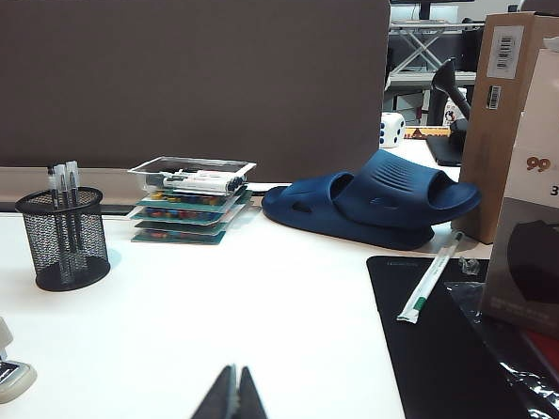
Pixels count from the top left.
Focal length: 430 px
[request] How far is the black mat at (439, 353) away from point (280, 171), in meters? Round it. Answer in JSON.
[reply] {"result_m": 0.48}
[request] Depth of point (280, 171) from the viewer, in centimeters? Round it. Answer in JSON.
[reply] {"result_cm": 79}
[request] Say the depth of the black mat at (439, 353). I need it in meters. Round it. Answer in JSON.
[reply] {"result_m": 0.38}
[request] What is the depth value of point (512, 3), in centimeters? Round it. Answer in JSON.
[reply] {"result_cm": 381}
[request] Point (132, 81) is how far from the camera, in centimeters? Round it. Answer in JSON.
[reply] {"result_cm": 75}
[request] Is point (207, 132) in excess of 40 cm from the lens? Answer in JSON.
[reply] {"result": true}
